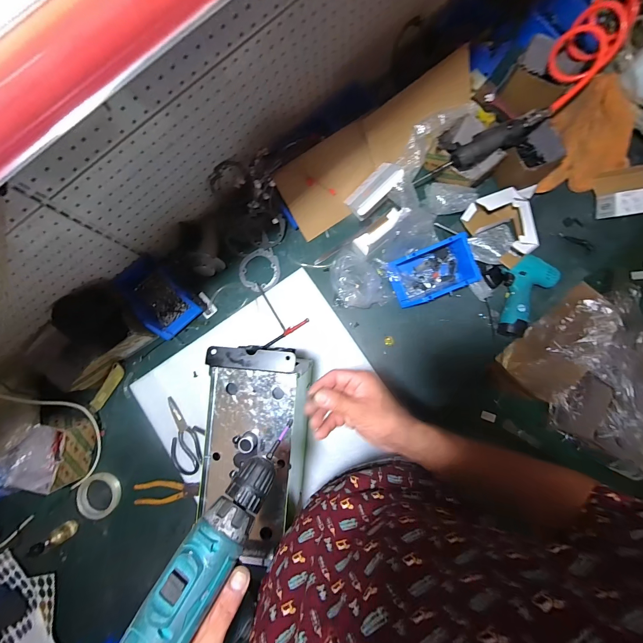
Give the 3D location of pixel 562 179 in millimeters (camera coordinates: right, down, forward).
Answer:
(608, -359, 753)

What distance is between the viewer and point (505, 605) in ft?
0.584

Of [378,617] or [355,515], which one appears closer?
[378,617]

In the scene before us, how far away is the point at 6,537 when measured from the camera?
685mm

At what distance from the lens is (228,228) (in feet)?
2.522

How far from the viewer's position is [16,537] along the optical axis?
2.261ft

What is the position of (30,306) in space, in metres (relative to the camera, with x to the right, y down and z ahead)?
(-0.607, -0.032, 0.624)

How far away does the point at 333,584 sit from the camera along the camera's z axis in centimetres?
26.6

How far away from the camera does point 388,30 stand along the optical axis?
0.696 metres

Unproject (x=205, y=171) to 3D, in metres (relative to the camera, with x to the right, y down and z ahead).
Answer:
(-0.256, -0.331, 0.658)

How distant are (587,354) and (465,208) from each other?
2.666 feet

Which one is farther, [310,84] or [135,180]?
[310,84]

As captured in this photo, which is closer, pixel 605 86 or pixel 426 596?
pixel 426 596

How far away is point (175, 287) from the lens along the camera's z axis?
721 millimetres

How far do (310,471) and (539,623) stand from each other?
1.830 feet

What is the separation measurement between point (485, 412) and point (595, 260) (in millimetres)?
837

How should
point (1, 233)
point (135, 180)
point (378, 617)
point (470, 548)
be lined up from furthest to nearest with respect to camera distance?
point (135, 180) → point (1, 233) → point (470, 548) → point (378, 617)

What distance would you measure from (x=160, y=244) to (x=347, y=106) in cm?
59.9

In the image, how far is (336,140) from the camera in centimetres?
67.3

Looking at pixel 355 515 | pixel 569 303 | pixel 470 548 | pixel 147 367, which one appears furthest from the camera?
pixel 569 303

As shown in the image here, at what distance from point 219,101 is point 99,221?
1.059 feet

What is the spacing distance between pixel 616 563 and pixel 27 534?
1.061 meters

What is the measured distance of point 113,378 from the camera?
2.431 ft
